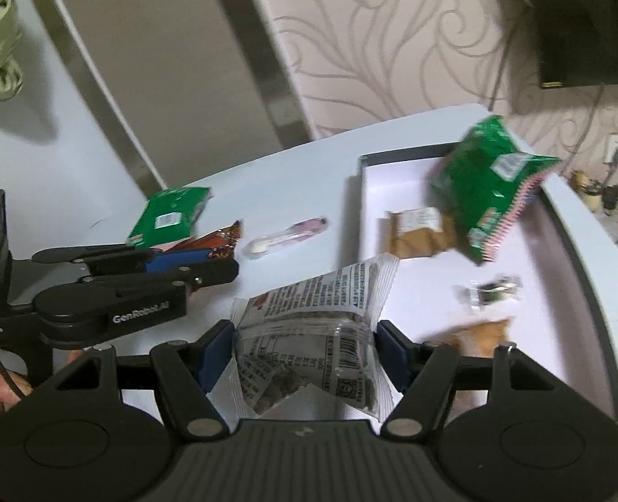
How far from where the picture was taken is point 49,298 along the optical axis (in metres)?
0.129

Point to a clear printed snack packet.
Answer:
[315, 325]

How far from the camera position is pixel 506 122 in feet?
1.896

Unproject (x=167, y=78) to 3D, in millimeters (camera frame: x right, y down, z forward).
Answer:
(-248, -301, 499)

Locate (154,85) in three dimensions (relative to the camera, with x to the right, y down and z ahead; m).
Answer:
(-0.275, -0.295, 0.506)

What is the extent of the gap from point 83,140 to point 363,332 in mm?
783

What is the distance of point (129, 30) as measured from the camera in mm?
427

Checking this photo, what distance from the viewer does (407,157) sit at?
0.339 metres

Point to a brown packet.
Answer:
(418, 230)

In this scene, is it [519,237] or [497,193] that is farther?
[519,237]

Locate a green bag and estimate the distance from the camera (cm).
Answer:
(486, 190), 22.9 cm

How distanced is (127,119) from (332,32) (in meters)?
0.415

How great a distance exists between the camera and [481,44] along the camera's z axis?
47.4 cm

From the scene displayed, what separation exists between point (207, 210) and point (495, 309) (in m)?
0.391

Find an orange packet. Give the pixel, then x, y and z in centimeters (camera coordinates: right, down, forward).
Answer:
(482, 339), at (9.8, 5.0, 16.9)

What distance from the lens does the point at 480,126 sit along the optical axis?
0.257 m

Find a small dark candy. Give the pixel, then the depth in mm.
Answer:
(492, 291), 224 mm

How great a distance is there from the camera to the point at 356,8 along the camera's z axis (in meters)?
0.457

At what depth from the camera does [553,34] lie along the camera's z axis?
14.44 inches

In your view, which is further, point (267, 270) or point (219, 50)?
point (219, 50)

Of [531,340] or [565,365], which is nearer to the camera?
[565,365]

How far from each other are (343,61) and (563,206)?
0.438 meters
